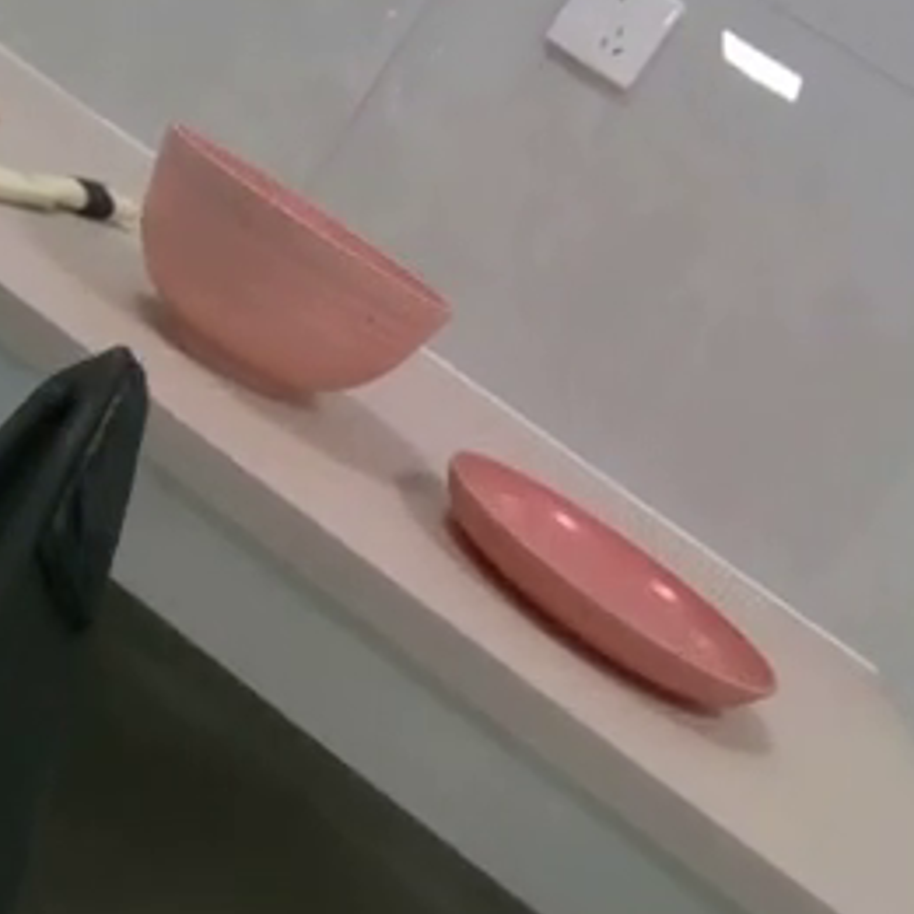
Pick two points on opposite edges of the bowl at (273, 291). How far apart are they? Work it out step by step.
Real span: about 12.3 cm
Endpoints: (143, 200), (387, 372)
Span in the image = sqrt((387 - 143)^2 + (372 - 200)^2) = 299 px
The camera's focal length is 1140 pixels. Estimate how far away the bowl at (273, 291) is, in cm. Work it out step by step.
Distance = focal length * real span / span in the image = 1140 * 12.3 / 299 = 46.9 cm
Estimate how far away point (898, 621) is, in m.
0.891
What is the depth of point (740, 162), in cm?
90.4
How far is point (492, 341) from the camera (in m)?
0.969
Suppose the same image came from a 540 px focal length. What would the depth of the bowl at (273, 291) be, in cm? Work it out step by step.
Distance = focal length * real span / span in the image = 540 * 12.3 / 299 = 22.2 cm
